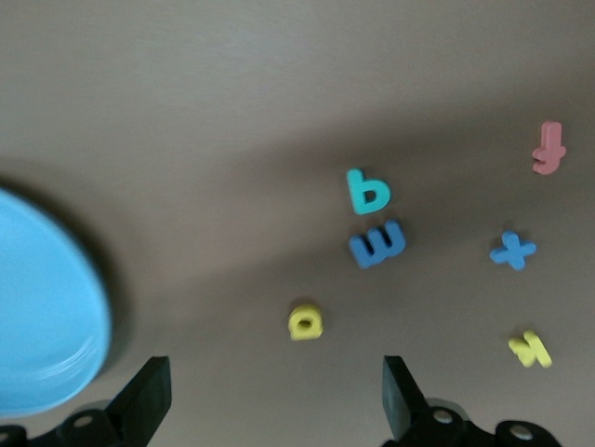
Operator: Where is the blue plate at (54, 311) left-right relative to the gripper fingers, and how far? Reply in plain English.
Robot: It comes to 7.0 inches to the left.
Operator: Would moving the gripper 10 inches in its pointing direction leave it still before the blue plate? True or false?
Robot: false
